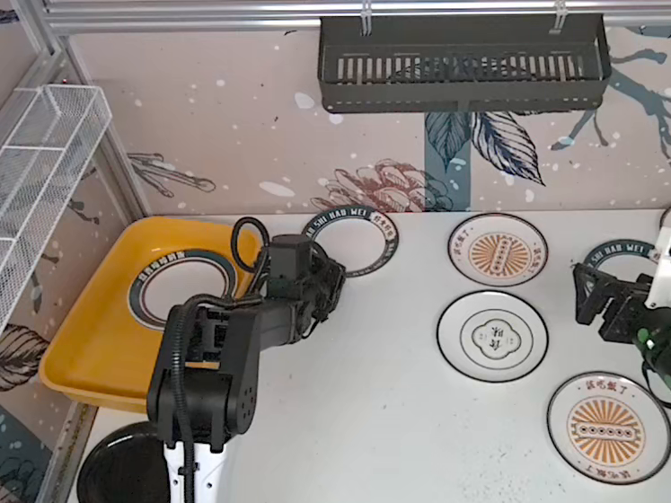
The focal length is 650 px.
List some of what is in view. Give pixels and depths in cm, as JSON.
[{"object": "orange sunburst plate front", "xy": [609, 427], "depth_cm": 95.1}, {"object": "aluminium frame post", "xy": [81, 71], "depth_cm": 101.2}, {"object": "black hanging basket", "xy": [418, 69], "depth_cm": 107.4}]
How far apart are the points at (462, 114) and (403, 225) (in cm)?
24.0
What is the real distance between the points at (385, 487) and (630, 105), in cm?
72.4
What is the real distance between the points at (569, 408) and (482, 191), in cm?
45.3
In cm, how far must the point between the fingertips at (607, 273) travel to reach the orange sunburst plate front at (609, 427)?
26.9
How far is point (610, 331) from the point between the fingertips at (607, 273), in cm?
11.1
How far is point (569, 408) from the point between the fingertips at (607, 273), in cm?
25.9
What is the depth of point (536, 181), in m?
1.22
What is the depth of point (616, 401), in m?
0.98
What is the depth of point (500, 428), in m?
0.95
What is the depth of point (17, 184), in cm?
84.7
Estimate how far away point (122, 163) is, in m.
1.15
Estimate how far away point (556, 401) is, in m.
0.97
